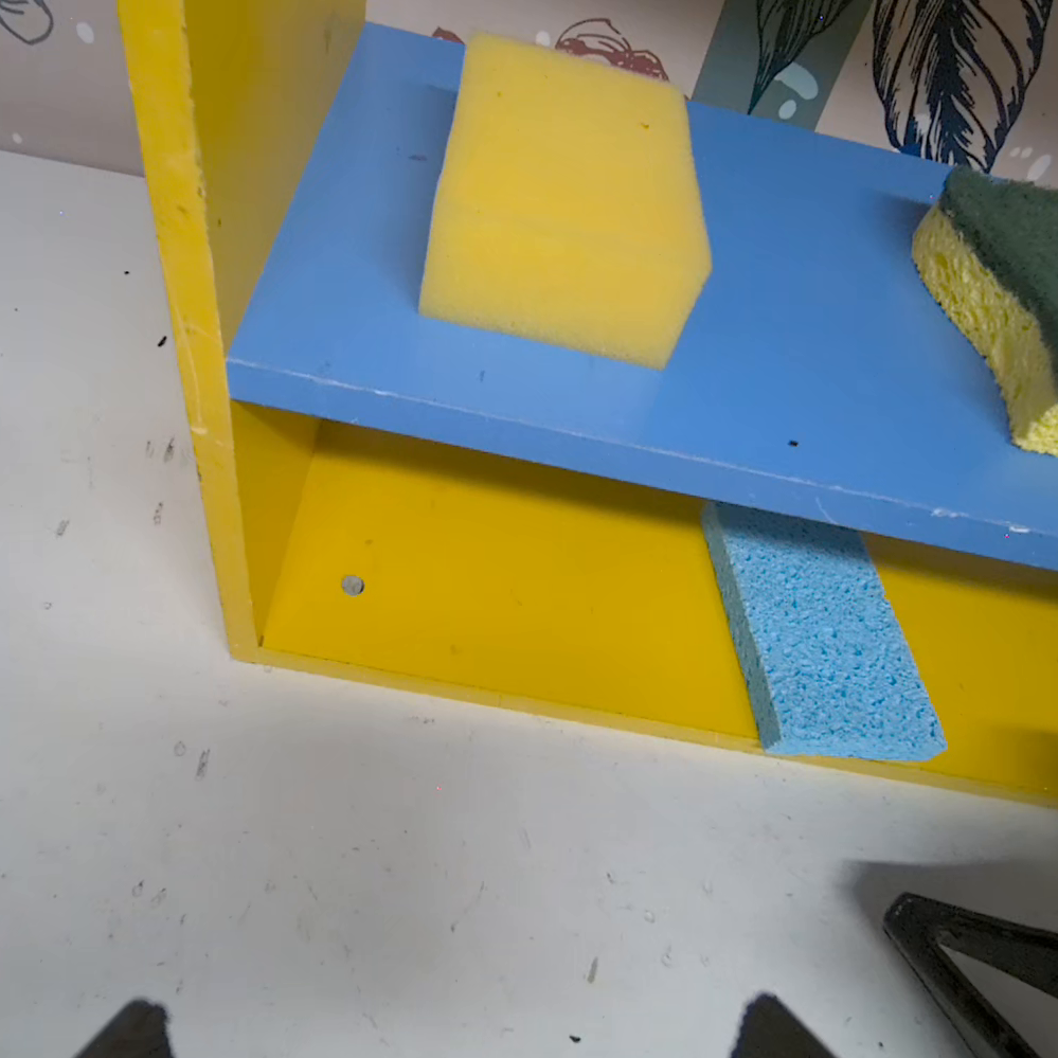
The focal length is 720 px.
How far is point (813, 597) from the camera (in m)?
0.326
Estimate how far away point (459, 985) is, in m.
0.244
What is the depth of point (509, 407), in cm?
18.4
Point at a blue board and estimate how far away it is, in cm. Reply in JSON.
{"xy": [821, 408], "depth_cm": 20.4}
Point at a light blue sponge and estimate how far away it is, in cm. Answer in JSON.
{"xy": [835, 685], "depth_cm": 30.2}
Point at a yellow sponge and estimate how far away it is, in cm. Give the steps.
Pixel: (567, 231)
Opposite edges: (443, 172), (705, 231)
Size in the image = sqrt((705 - 443)^2 + (231 - 172)^2) = 269 px
Physical size: about 6.9 cm
Distance from the camera = focal length * physical size / size in the image = 720 * 6.9 / 269 = 18.5 cm
